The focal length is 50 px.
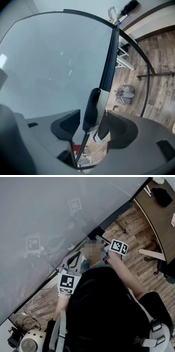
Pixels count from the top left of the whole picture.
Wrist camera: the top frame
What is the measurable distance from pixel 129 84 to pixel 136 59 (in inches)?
22.41

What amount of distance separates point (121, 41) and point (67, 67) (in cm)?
168.0

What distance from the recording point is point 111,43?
16.2 centimetres

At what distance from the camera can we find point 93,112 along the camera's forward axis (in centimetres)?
8.8

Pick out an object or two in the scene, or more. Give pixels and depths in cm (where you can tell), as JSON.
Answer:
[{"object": "whiteboard", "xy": [52, 68], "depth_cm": 13.6}, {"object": "eraser", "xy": [90, 104]}]

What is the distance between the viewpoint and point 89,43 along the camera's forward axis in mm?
152

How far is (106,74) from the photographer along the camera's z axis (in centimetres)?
16.0

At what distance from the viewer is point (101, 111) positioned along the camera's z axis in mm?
88

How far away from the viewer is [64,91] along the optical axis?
5.70 inches

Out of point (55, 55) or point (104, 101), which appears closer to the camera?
point (104, 101)

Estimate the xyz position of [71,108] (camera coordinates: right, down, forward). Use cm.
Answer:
(-5.0, 6.3, 14.9)

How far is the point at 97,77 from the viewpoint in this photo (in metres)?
0.162

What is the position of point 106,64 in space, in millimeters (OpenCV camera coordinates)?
(65, -80, 163)

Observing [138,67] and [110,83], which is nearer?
[110,83]

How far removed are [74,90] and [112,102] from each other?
1174 millimetres

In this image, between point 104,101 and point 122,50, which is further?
point 122,50

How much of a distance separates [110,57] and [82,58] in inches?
3.89

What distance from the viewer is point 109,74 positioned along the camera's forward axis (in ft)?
0.490
